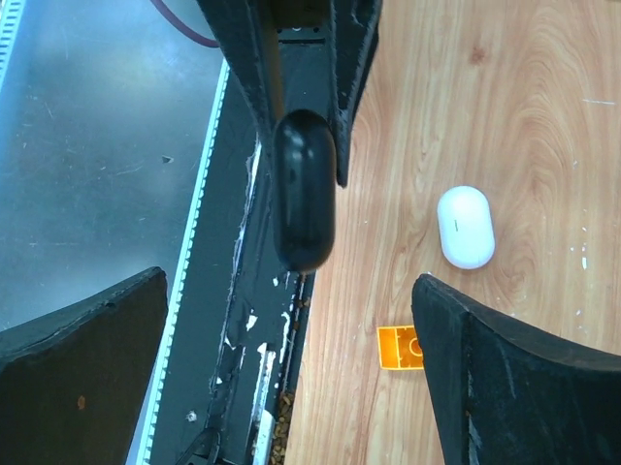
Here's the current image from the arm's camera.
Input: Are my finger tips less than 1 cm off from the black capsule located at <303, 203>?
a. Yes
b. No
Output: b
